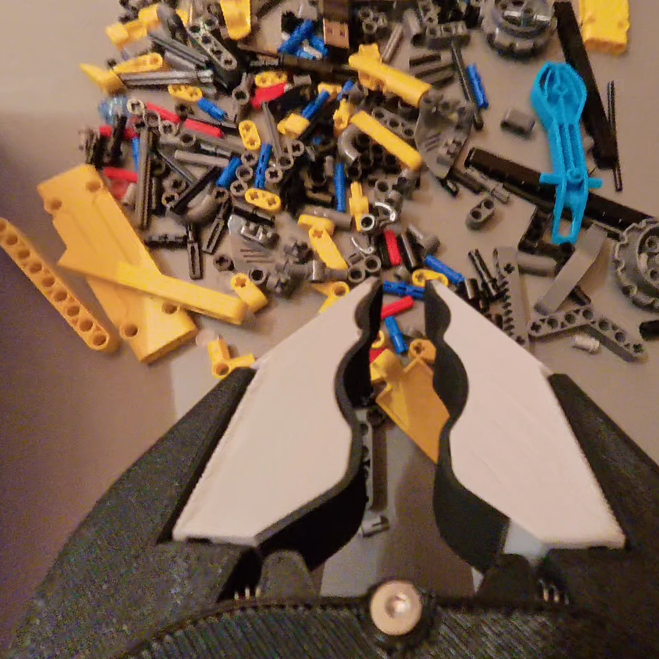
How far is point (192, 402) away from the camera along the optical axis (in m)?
0.177

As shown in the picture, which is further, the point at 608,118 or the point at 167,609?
the point at 608,118

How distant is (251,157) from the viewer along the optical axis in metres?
0.205

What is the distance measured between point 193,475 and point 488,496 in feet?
0.160

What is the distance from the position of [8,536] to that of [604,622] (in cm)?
18.8

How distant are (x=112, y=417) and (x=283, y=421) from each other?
0.385 feet

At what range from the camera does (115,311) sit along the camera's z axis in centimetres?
18.1

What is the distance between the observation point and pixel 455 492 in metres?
0.068

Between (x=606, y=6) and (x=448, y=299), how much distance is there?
223mm

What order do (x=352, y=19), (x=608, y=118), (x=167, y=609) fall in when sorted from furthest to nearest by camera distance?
1. (x=352, y=19)
2. (x=608, y=118)
3. (x=167, y=609)

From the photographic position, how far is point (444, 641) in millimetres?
47

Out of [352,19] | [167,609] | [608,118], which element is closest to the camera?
[167,609]

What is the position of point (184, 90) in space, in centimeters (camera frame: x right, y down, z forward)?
(-6.3, -11.0, 21.6)

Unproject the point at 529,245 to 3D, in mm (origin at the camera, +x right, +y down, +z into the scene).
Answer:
(88, -37, 177)

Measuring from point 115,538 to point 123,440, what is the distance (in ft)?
0.376

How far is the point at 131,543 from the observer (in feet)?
0.224

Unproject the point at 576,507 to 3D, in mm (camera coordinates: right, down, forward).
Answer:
(39, 28, 62)

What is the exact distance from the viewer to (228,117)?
0.210 metres

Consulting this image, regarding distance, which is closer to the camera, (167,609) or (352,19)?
(167,609)

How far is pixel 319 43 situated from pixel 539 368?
0.660 feet

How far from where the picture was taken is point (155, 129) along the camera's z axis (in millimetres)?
210

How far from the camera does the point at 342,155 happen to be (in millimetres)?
198
